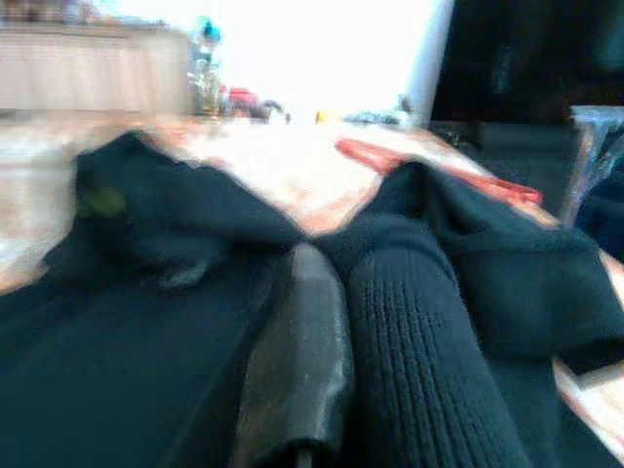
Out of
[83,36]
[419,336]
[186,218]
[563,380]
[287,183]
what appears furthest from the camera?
[83,36]

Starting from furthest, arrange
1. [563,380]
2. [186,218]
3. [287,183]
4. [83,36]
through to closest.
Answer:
[83,36], [287,183], [186,218], [563,380]

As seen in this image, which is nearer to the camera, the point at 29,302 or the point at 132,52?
the point at 29,302

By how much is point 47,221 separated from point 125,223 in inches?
6.50

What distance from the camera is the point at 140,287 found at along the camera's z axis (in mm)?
244

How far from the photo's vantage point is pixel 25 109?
0.87 m

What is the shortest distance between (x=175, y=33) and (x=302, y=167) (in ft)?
2.00

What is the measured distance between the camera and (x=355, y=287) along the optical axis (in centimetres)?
7.3

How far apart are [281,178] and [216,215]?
9.28 inches

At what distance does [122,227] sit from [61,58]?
80.2cm

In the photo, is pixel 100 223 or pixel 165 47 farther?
pixel 165 47

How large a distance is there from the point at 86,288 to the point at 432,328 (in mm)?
239

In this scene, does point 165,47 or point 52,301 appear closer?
point 52,301

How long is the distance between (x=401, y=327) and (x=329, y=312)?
0.039 ft

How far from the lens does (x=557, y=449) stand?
16.5 cm

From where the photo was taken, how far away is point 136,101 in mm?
864

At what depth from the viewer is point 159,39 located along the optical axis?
2.673 ft

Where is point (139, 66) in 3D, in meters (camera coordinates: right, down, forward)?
(-0.372, -0.358, 0.834)

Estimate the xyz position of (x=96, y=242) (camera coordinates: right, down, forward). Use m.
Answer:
(-0.138, 0.005, 0.248)

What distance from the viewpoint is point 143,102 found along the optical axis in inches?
34.03

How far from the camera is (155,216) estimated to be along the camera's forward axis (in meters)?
0.24

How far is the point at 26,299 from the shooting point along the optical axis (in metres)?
0.23

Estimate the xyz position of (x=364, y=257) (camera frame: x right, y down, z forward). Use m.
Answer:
(0.011, 0.005, 0.084)
